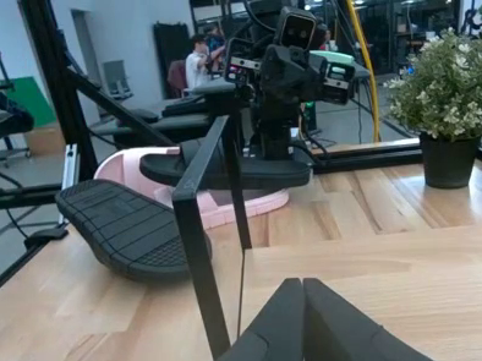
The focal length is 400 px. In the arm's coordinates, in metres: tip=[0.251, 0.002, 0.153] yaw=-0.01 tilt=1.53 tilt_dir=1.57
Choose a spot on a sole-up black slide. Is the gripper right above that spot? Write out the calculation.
Sole-up black slide: pixel (126, 224)
Going straight down, the gripper lands: below the picture
Error right in the picture ≈ -0.194 m
Error up in the picture ≈ 0.337 m
Picture right, in the arm's axes = (cos(yaw), sin(yaw)) = (cos(-0.01), sin(-0.01)) = (1.000, -0.010)
Picture up, in the arm's axes = (-sin(yaw), cos(yaw)) = (0.010, 1.000)
Move = error right × picture right + error up × picture up = -0.194 × (1.000, -0.010) + 0.337 × (0.010, 1.000) = (-0.191, 0.339) m
New position = tip + move = (0.251, 0.002) + (-0.191, 0.339) = (0.060, 0.341) m
Length of the move = √((-0.191)² + 0.339²) = 0.389 m
Lined up (within 0.02 m)? 0.389 ≥ 0.02, so no
